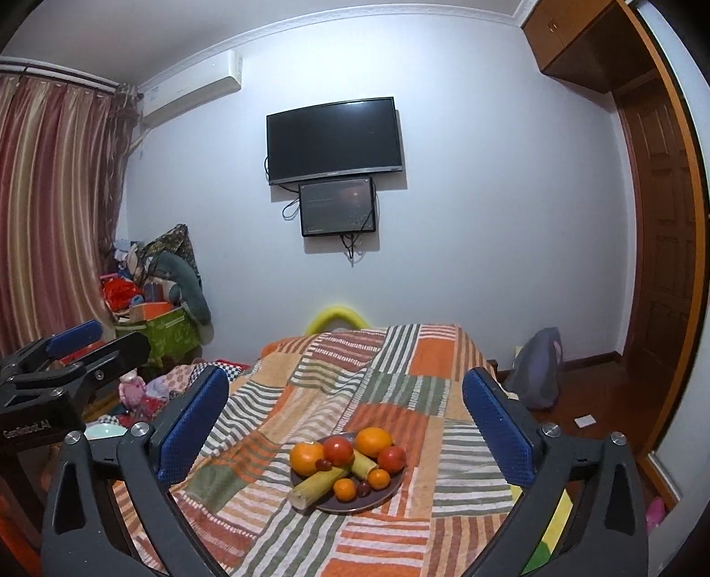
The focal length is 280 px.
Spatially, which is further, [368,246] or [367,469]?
[368,246]

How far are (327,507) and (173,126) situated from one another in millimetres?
2280

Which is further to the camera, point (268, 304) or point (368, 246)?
point (268, 304)

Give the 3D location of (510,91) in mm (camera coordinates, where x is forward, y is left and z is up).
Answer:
(1194, -965, 1199)

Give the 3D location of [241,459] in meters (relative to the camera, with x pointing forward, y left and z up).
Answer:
(0.417, 0.208, -0.317)

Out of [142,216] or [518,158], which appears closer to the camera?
[518,158]

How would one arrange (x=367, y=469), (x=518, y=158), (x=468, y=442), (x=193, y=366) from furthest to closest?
(x=518, y=158) > (x=193, y=366) > (x=468, y=442) > (x=367, y=469)

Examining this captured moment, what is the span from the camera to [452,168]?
4.448ft

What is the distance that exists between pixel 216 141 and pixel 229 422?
1669 millimetres

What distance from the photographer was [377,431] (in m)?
0.439

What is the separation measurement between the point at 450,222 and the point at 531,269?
22.56 inches

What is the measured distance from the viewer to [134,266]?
1.432m

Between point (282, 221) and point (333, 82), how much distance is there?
0.906 m

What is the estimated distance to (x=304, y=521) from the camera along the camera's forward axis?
29.0cm

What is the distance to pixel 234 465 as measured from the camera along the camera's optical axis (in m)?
0.394

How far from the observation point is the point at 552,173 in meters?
1.271

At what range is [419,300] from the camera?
4.996ft

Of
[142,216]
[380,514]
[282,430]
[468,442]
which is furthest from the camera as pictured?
[142,216]

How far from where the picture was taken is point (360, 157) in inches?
52.39

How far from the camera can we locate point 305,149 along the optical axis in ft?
4.426

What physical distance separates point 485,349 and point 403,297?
0.609m

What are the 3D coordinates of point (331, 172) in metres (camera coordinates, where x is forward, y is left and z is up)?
(1.360, 0.118, 0.601)

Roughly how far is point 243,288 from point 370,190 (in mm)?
944
